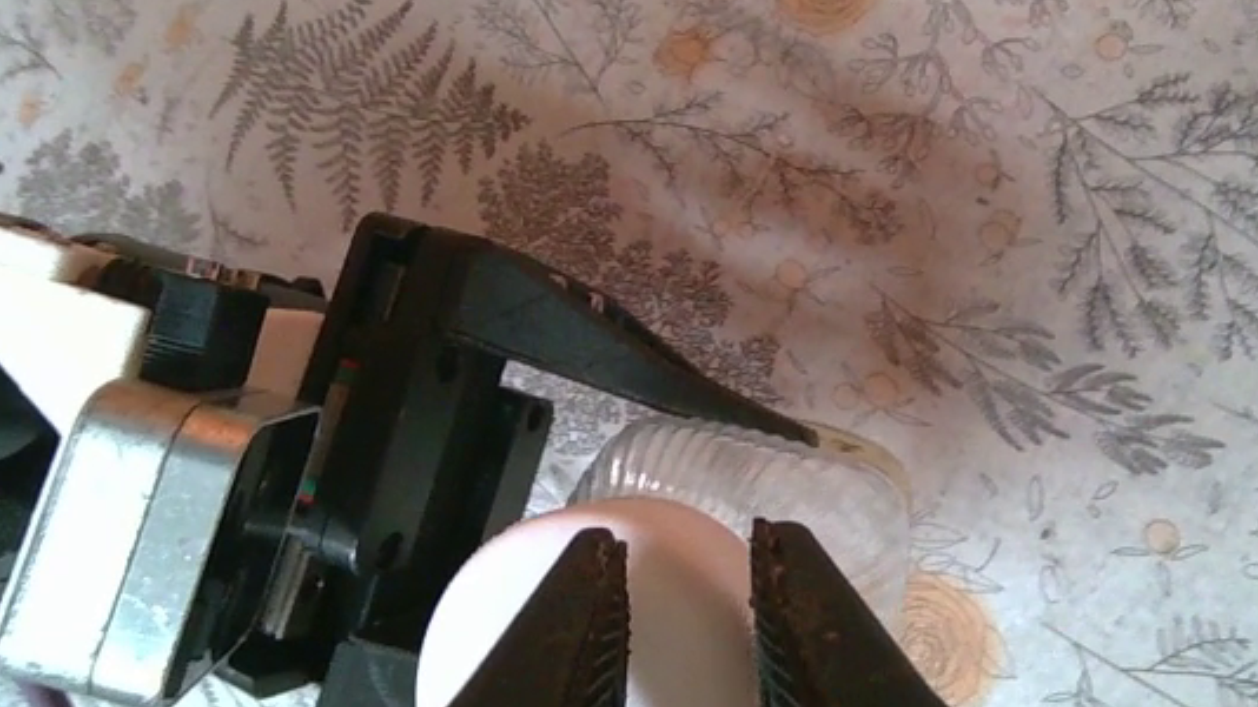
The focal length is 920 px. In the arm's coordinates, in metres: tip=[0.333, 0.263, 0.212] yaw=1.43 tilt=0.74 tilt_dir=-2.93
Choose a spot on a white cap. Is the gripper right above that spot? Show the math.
White cap: pixel (686, 635)
Where the gripper would land: (707, 565)
Offset right in the image ≈ -0.002 m
Offset up in the image ≈ -0.007 m
Image right, in the arm's axes = (cos(yaw), sin(yaw)) = (cos(1.43), sin(1.43)) = (0.140, 0.990)
Image up, in the arm's axes = (-sin(yaw), cos(yaw)) = (-0.990, 0.140)
Move = offset right · image right + offset up · image up = -0.002 · (0.140, 0.990) + (-0.007) · (-0.990, 0.140) = (0.007, -0.003) m
New position = tip + move = (0.333, 0.263) + (0.007, -0.003) = (0.340, 0.260) m
Distance to move = √(0.007² + (-0.003)²) = 0.008 m
Lined up (within 0.02 m)? 0.008 < 0.02, so yes
